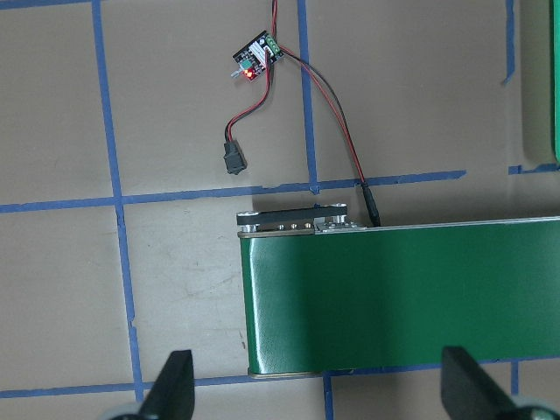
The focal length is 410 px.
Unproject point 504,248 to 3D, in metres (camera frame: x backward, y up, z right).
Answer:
(-0.429, -0.039, 0.235)

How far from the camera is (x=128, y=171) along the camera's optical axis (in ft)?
1.615

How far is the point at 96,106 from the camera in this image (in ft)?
1.589

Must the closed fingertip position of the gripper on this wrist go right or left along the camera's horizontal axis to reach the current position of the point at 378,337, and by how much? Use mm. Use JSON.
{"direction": "right", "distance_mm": 90}

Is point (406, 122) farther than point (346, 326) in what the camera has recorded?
Yes

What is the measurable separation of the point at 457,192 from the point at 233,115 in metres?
0.287

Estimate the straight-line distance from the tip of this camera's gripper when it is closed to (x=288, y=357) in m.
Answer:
0.293

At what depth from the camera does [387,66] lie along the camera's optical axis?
48.1 cm

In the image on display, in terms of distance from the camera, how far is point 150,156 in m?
0.491

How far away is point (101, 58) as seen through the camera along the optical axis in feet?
1.571

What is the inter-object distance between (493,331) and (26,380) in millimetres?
569

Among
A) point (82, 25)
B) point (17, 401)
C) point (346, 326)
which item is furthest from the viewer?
point (17, 401)

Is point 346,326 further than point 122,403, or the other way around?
point 122,403

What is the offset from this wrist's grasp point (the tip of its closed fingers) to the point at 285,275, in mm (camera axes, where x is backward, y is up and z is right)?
(-269, -10, -9)

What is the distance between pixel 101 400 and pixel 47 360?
0.280 ft

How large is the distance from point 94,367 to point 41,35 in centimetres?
41.2

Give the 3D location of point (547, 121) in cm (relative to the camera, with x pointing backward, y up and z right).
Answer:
(-48.7, 10.9, 31.9)

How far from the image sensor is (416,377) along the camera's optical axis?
20.41 inches

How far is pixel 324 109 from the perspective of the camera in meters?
0.486

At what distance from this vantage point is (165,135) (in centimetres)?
48.8

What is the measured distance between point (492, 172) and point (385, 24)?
0.220 m

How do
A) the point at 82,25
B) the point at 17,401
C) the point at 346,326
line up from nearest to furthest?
the point at 346,326 < the point at 82,25 < the point at 17,401

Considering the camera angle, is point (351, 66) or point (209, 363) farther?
point (209, 363)

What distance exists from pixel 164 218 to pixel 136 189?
4.8 cm

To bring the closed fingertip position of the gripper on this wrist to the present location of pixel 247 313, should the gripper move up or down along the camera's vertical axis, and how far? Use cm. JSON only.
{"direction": "down", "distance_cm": 5.3}

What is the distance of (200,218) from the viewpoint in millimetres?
498

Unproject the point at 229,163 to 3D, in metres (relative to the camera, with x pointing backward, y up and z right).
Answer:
(-0.480, 0.057, -0.062)
